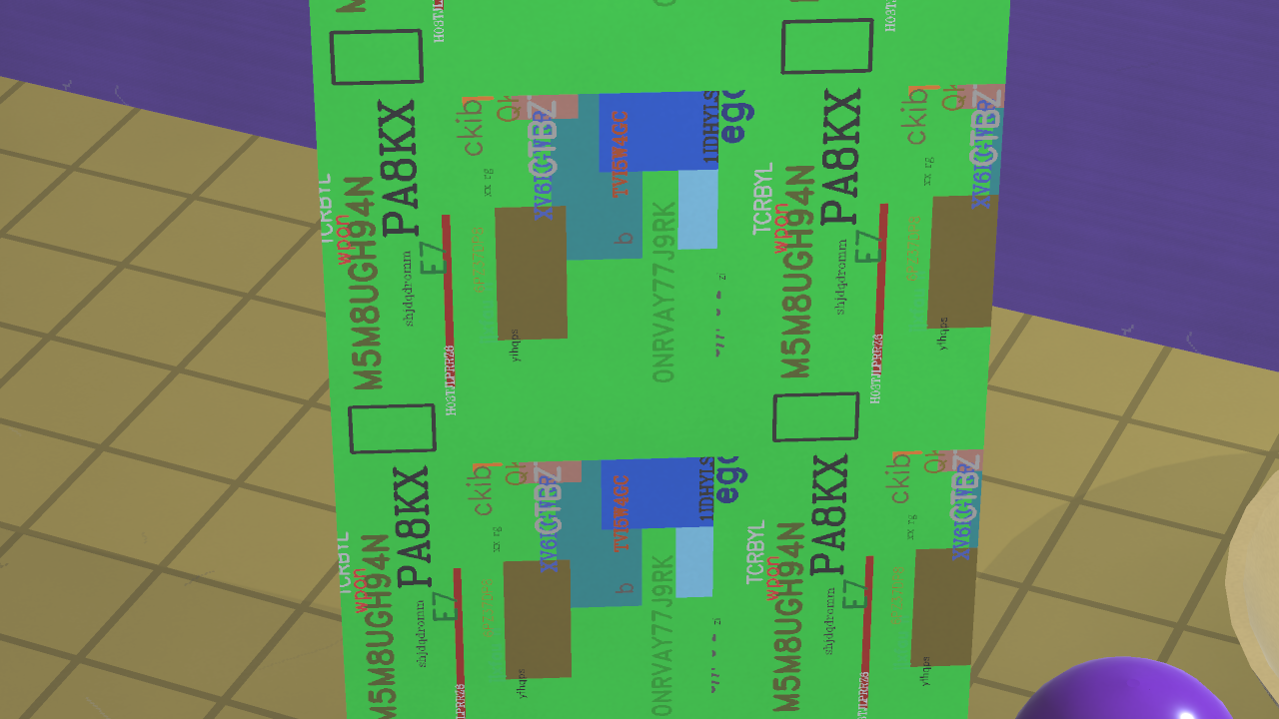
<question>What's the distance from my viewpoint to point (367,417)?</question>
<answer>54.9 cm</answer>
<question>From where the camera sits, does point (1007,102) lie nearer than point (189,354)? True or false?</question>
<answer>false</answer>
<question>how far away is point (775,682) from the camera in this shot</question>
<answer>57.9 cm</answer>
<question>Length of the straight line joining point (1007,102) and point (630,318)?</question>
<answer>61.8 cm</answer>
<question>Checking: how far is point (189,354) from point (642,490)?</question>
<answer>22.2 cm</answer>
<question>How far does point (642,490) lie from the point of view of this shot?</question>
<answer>55.8 cm</answer>
